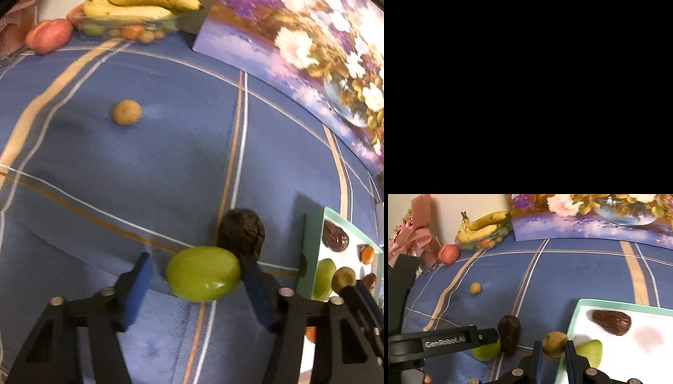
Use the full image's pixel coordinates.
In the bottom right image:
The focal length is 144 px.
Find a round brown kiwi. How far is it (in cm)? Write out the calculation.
Location: (553, 350)
Endpoints: (549, 358), (558, 331)
Apparent span = √((558 − 549)² + (358 − 331)²) = 28 px
True span ≈ 2.5 cm
Distance = focal length × true span / apparent span = 144 × 2.5 / 28 = 12.9 cm
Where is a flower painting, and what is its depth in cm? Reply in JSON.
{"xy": [599, 194], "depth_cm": 24.7}
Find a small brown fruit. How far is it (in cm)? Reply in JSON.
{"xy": [475, 289], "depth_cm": 26.9}
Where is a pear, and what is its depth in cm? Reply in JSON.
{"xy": [486, 352], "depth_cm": 17.1}
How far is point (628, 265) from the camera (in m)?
0.250
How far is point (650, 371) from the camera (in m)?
0.142
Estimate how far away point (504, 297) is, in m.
0.257
